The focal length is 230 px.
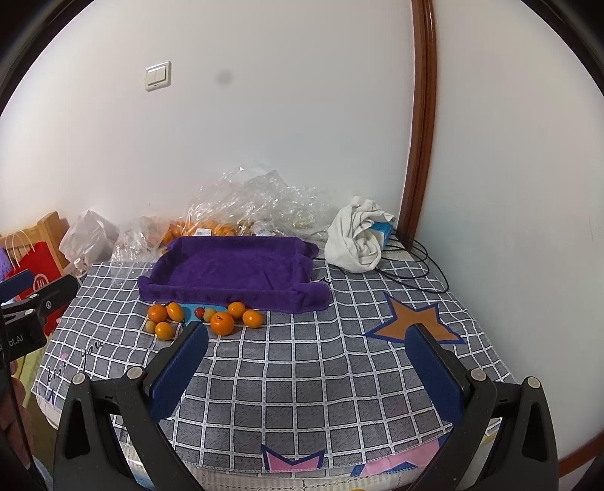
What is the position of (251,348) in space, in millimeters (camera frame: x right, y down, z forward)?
(-90, 148, 350)

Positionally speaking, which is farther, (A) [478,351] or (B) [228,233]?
(B) [228,233]

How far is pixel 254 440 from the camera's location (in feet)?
0.746

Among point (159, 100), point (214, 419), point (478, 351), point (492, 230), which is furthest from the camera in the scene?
point (159, 100)

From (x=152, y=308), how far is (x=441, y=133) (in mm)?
830

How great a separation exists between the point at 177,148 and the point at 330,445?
0.790 meters

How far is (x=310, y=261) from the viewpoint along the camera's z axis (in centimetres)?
50.6

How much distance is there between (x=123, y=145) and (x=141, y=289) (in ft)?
1.702

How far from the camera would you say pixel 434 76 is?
45.3 cm

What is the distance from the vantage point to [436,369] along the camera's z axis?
0.243 feet

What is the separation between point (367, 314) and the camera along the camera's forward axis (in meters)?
0.420

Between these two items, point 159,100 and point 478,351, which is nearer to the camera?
point 478,351

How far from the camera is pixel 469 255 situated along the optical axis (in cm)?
46.9

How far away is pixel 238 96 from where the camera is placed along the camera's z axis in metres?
0.520

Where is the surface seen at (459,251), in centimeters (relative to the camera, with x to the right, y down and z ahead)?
(39.4, -1.6, 50.8)

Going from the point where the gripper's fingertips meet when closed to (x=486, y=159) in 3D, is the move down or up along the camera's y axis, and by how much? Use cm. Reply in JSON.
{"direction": "up", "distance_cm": 25.5}

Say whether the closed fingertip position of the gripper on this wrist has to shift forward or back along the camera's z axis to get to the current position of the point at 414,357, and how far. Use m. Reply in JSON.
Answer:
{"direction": "back", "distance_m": 0.035}

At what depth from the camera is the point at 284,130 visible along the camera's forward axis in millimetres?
592

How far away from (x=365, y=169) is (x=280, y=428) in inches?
27.25

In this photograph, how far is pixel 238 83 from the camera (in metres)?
0.497

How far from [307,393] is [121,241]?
624 mm

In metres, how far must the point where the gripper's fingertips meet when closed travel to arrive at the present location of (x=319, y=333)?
0.274

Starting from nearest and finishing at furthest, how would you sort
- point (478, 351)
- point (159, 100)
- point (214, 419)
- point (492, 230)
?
point (214, 419), point (478, 351), point (492, 230), point (159, 100)

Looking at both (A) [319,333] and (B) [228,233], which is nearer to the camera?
(A) [319,333]

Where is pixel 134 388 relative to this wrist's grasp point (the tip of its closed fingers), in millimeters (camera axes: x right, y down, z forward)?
(-59, 8, -76)

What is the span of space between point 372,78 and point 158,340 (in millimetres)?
833

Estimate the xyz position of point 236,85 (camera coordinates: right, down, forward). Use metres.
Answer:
(-0.195, -0.481, 0.499)
